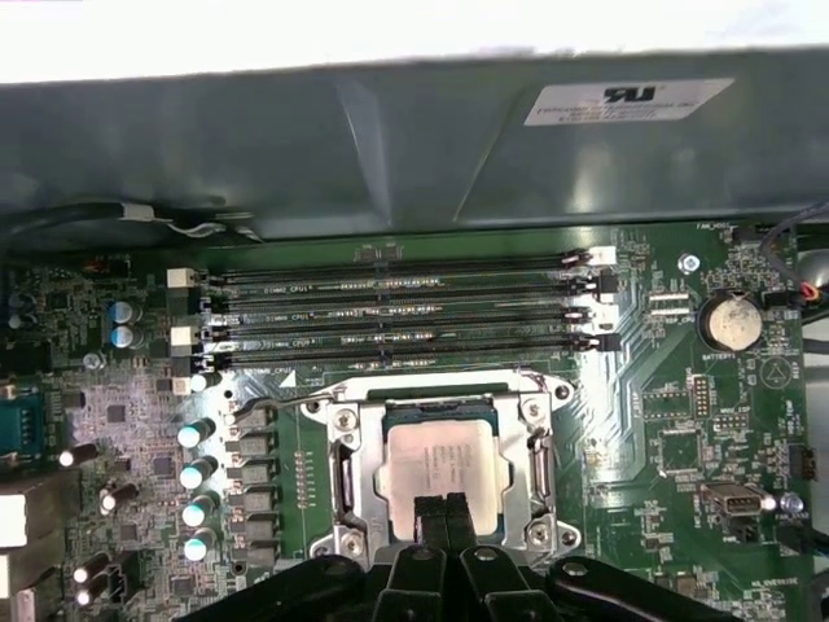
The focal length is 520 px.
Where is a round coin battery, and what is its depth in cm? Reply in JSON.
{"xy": [729, 322], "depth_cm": 19.1}
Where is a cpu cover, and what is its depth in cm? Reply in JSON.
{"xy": [534, 446], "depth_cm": 19.0}
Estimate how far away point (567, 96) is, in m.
0.082
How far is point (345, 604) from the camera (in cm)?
10.0
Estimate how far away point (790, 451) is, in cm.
19.7
